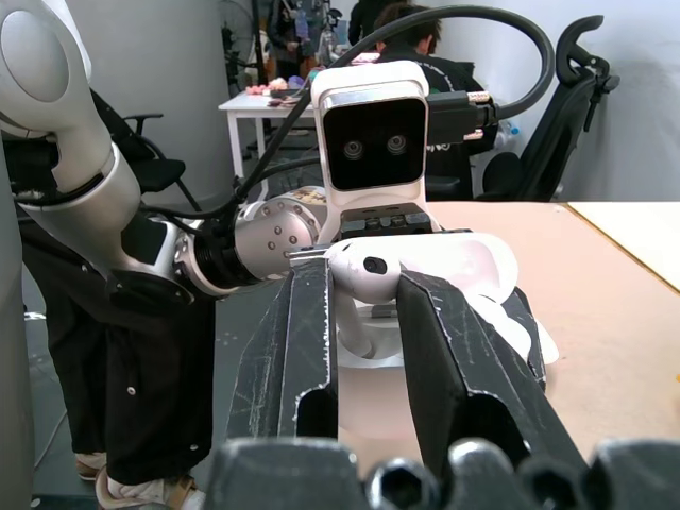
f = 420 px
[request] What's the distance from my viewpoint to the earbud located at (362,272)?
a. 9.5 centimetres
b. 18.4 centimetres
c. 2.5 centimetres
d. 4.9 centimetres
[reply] a
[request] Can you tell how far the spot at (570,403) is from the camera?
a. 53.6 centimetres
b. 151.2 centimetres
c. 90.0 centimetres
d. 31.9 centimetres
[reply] d
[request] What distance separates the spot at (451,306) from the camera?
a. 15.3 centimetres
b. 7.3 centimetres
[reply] b
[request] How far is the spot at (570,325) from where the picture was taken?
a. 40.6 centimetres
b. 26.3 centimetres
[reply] a
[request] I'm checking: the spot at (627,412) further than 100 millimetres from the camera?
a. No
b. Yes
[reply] b
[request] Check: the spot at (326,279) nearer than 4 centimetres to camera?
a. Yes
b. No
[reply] b
